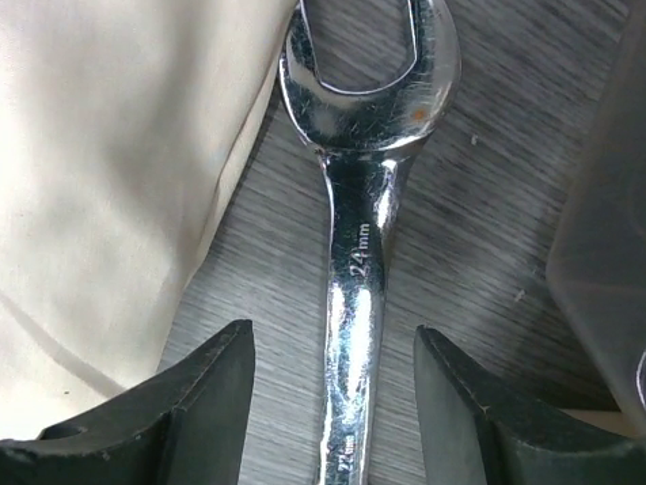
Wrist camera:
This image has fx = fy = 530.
### Toward the cream cloth at (54, 178), does the silver wrench at (360, 258) need to move up or down in the image?
Up.

### The silver wrench at (360, 258) stays put; if you carried the cream cloth at (54, 178) there, would you move it right or left across the image?
Right.

